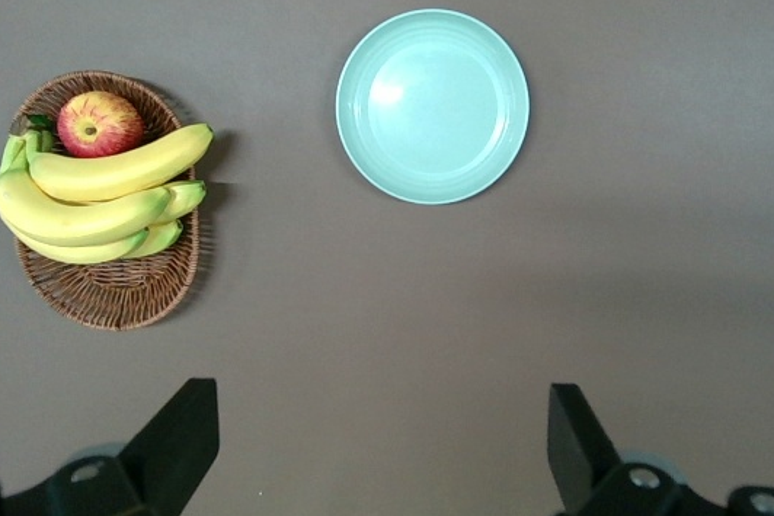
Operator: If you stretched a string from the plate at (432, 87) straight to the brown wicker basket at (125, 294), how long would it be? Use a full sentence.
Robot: The plate at (432, 87) and the brown wicker basket at (125, 294) are 41.2 cm apart.
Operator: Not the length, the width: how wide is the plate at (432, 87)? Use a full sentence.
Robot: Edge to edge, the plate at (432, 87) spans 19.7 cm.
